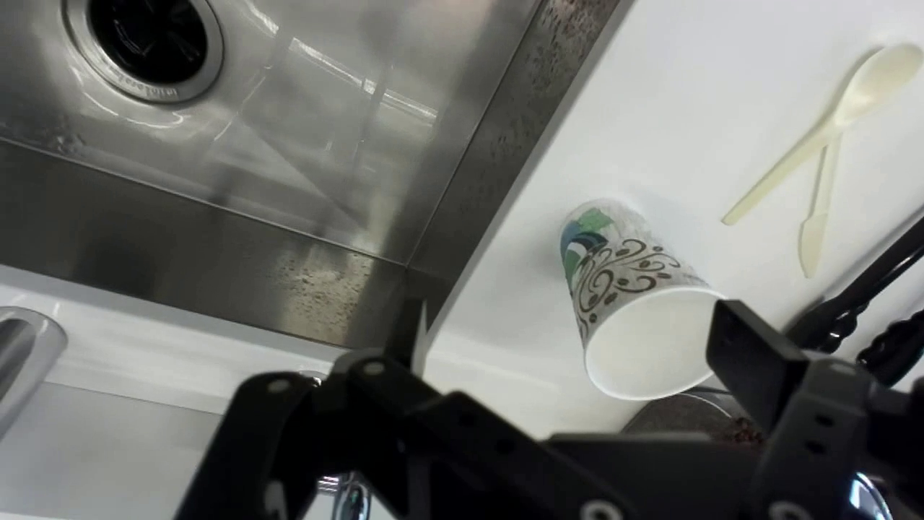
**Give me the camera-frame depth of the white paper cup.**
10.6 in

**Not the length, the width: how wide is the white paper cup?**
2.8 in

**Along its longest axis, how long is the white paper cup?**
4.8 in

